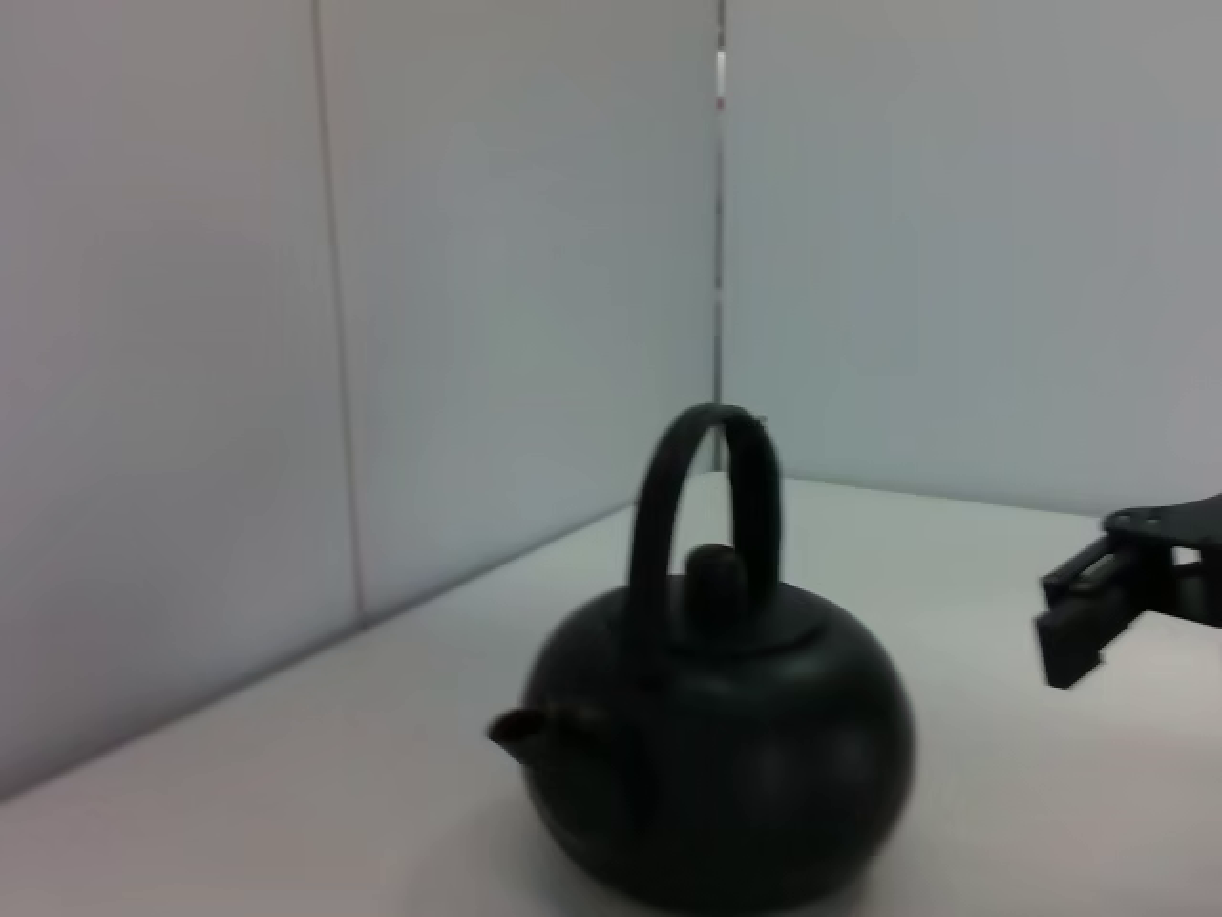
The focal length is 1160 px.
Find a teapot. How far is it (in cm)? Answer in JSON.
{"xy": [711, 726], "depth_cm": 35.2}
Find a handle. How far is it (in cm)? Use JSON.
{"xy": [753, 457], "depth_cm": 42.0}
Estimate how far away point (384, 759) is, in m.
0.485
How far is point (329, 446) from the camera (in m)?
0.599
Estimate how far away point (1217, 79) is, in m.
0.732
